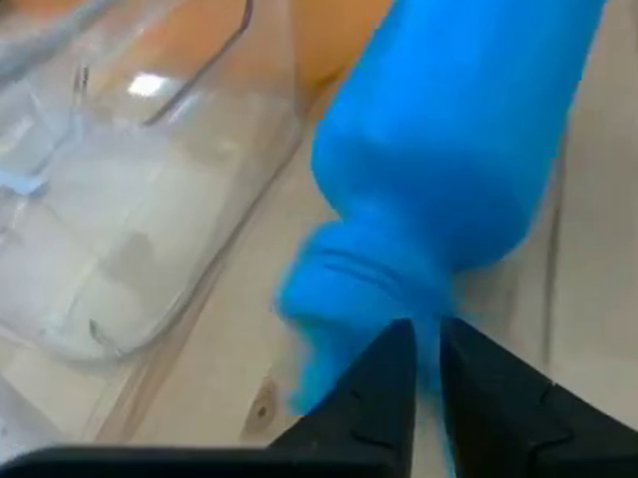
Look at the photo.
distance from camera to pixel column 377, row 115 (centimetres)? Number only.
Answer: 13.0
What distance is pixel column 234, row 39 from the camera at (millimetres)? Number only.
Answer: 281
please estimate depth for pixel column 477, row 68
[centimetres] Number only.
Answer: 13.0
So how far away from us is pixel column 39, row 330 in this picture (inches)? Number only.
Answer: 7.8
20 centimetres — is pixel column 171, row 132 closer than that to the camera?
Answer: Nope.
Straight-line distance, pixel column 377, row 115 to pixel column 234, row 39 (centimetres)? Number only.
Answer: 17.7
